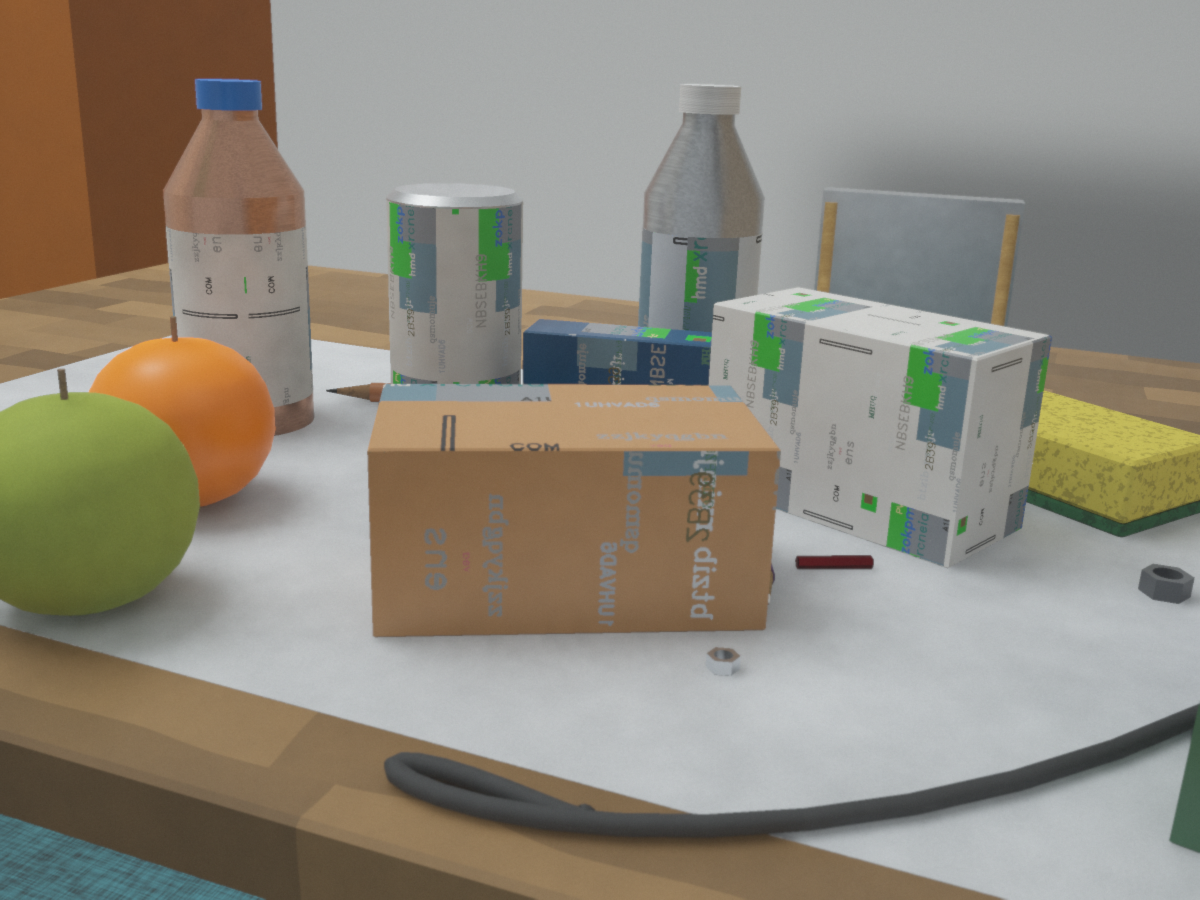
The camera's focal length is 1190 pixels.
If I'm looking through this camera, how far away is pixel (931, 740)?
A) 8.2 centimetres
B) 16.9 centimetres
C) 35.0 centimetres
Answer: C
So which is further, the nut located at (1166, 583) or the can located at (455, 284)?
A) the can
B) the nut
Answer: A
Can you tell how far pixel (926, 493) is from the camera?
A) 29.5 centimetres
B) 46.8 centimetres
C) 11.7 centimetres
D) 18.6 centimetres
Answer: B
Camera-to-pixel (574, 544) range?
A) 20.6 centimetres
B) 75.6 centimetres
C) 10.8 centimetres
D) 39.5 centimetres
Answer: D
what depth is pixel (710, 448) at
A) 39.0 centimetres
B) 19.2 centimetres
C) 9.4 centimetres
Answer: A
